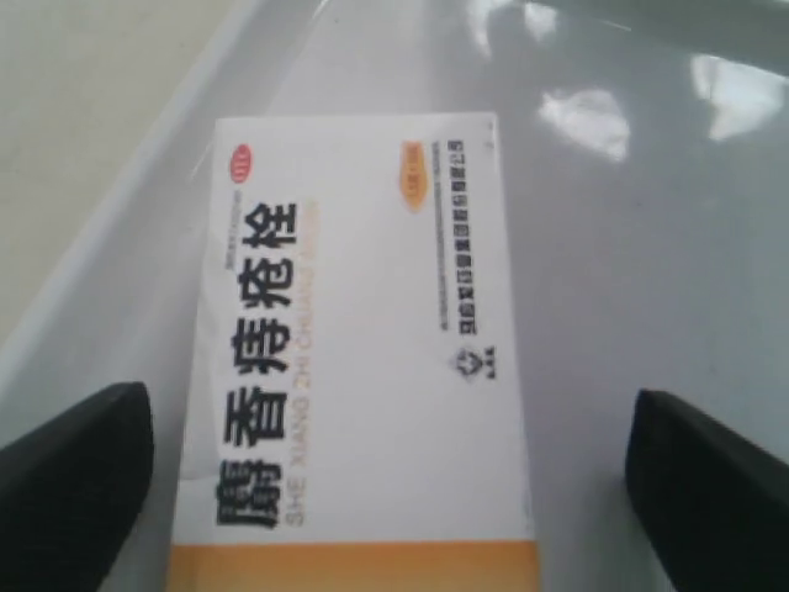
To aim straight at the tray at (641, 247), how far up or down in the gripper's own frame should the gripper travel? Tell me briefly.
Approximately 2.6 cm up.
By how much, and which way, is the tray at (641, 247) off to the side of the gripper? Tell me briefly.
Around 5.7 cm to the right.
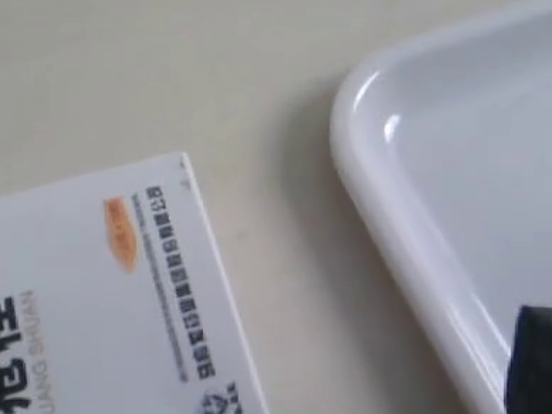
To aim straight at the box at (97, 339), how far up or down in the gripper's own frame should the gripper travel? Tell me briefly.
Approximately 0.2 cm up.
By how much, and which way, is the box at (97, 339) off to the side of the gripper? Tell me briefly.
Around 2.5 cm to the left.
